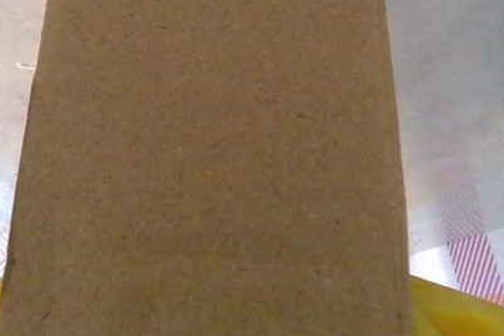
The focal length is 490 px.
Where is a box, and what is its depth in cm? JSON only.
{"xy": [208, 250], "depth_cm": 6.1}
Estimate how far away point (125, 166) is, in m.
0.064
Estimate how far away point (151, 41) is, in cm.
7.0
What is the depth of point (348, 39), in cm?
7.1
